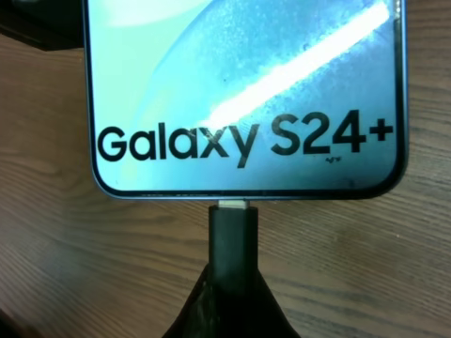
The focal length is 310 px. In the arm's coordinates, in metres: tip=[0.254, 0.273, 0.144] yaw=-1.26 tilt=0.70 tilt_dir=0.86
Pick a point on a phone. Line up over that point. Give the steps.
Phone: at (247, 89)
Where the gripper would land: (320, 241)
Gap right in the image ~ 0.016 m, after correcting for the viewing angle (in raw pixels, the point is left of the landing spot)
Gap up in the image ~ 0.046 m
Image right, in the arm's axes = (cos(yaw), sin(yaw)) = (cos(-1.26), sin(-1.26)) = (0.306, -0.952)
Image up, in the arm's axes = (-sin(yaw), cos(yaw)) = (0.952, 0.306)
Move = gap right * image right + gap up * image up = 0.016 * (0.306, -0.952) + 0.046 * (0.952, 0.306) = (0.049, -0.001) m
Target = tip + move = (0.254, 0.273) + (0.049, -0.001) = (0.303, 0.272) m
Distance to move = sqrt(0.049**2 + (-0.001)**2) = 0.049 m
Lined up before moving (within 0.02 m)? 0.049 >= 0.02, so no
